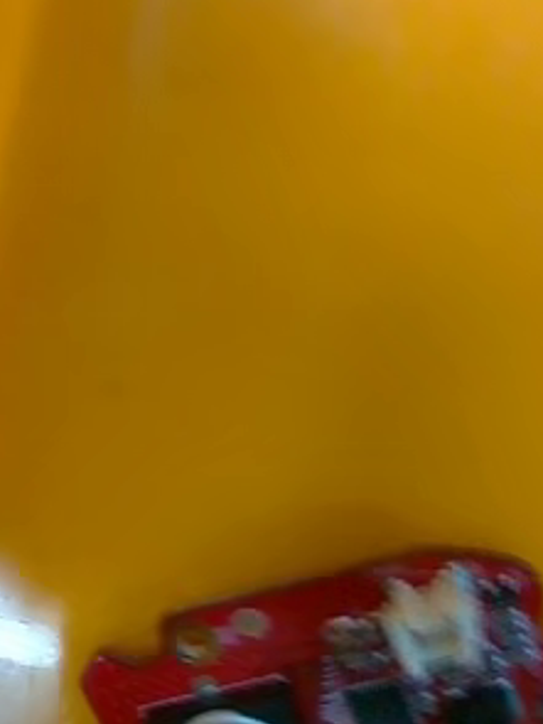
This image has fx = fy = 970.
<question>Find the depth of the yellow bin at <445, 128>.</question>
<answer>About 9.0 cm.</answer>
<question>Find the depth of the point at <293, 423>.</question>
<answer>About 9.9 cm.</answer>
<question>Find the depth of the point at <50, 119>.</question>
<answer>About 8.8 cm.</answer>
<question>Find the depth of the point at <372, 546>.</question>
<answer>About 10.4 cm.</answer>
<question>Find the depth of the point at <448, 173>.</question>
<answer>About 9.2 cm.</answer>
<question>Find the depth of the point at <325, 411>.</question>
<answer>About 9.9 cm.</answer>
